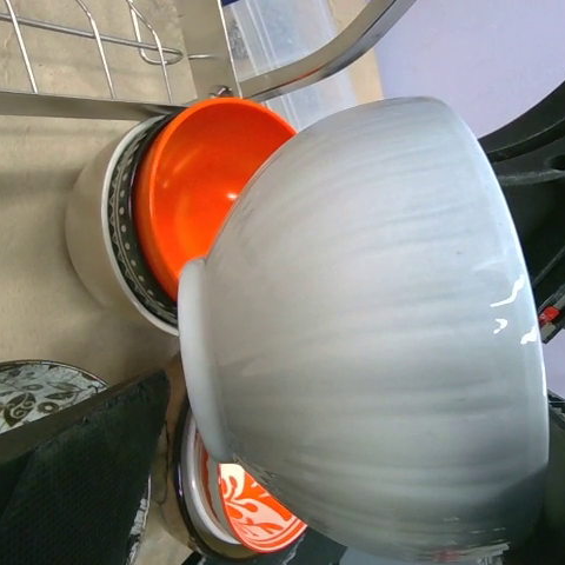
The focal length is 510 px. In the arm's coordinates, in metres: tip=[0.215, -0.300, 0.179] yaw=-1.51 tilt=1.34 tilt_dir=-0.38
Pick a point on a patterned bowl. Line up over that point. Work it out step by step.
Patterned bowl: at (4, 394)
Going straight down, the gripper lands at: (74, 382)
Error right in the picture ~ -0.012 m
Error up in the picture ~ -0.005 m
Picture right, in the arm's axes = (cos(yaw), sin(yaw)) = (cos(-1.51), sin(-1.51)) = (0.061, -0.998)
Picture up, in the arm's axes = (-sin(yaw), cos(yaw)) = (0.998, 0.061)
Move = error right * picture right + error up * picture up = -0.012 * (0.061, -0.998) + (-0.005) * (0.998, 0.061) = (-0.006, 0.012) m
New position = tip + move = (0.215, -0.300) + (-0.006, 0.012) = (0.209, -0.288) m
Distance to move = sqrt((-0.006)**2 + 0.012**2) = 0.013 m
Lined up already (within 0.02 m)? 0.013 < 0.02, so yes
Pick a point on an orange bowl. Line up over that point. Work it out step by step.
Orange bowl: at (219, 140)
Going straight down, the gripper lands at: (74, 382)
Error right in the picture ~ 0.039 m
Error up in the picture ~ 0.120 m
Picture right, in the arm's axes = (cos(yaw), sin(yaw)) = (cos(-1.51), sin(-1.51)) = (0.061, -0.998)
Picture up, in the arm's axes = (-sin(yaw), cos(yaw)) = (0.998, 0.061)
Move = error right * picture right + error up * picture up = 0.039 * (0.061, -0.998) + 0.120 * (0.998, 0.061) = (0.122, -0.032) m
New position = tip + move = (0.215, -0.300) + (0.122, -0.032) = (0.337, -0.332) m
Distance to move = sqrt(0.122**2 + (-0.032)**2) = 0.126 m
Lined up already (within 0.02 m)? 0.126 >= 0.02, so no
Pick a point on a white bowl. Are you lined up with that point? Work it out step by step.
White bowl: at (361, 332)
Going straight down, the gripper lands at: (74, 382)
Error right in the picture ~ -0.052 m (measured in the arm's xy plane; from this camera angle, the point appears right of the landing spot)
Error up in the picture ~ 0.002 m
Picture right, in the arm's axes = (cos(yaw), sin(yaw)) = (cos(-1.51), sin(-1.51)) = (0.061, -0.998)
Picture up, in the arm's axes = (-sin(yaw), cos(yaw)) = (0.998, 0.061)
Move = error right * picture right + error up * picture up = -0.052 * (0.061, -0.998) + 0.002 * (0.998, 0.061) = (-0.001, 0.052) m
New position = tip + move = (0.215, -0.300) + (-0.001, 0.052) = (0.214, -0.248) m
Distance to move = sqrt((-0.001)**2 + 0.052**2) = 0.052 m
Lined up (within 0.02 m)? 0.052 >= 0.02, so no
